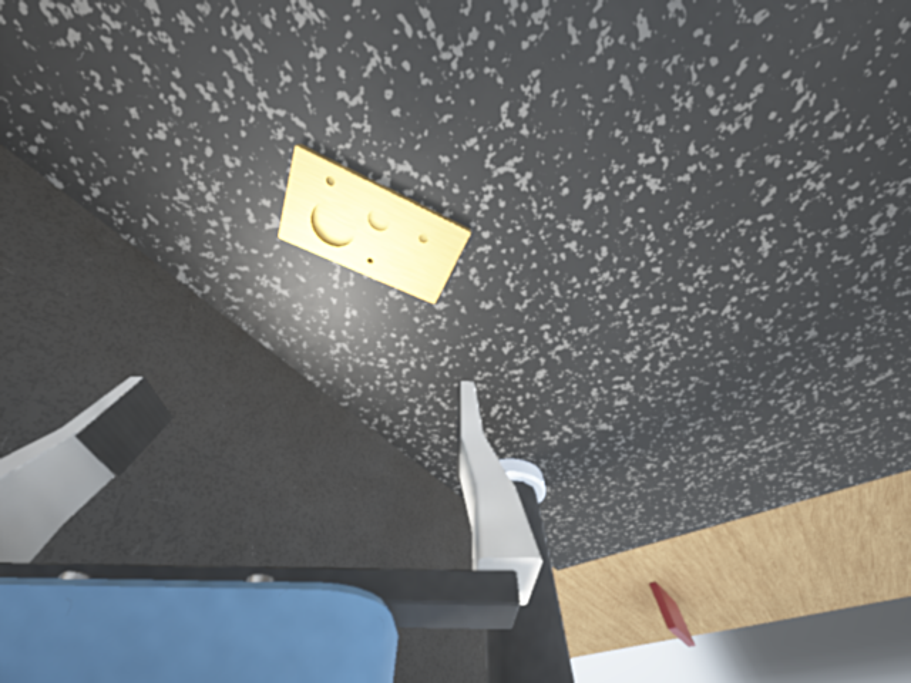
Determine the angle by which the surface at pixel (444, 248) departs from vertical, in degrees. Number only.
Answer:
90
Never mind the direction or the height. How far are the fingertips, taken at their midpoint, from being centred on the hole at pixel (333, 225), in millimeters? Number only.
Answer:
38
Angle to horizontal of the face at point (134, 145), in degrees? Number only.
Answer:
0
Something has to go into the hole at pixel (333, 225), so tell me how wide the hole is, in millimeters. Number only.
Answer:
31
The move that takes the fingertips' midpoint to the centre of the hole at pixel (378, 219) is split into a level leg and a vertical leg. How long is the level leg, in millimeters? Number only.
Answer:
24
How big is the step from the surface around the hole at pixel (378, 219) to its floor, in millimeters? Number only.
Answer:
3
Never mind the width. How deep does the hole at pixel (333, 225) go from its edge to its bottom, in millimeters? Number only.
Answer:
6
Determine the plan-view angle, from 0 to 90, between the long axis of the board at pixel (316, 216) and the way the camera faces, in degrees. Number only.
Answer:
64
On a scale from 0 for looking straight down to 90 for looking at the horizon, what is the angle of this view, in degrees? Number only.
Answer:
34
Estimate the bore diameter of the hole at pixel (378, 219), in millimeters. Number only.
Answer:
15
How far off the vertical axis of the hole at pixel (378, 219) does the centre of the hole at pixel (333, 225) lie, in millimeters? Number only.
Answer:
32
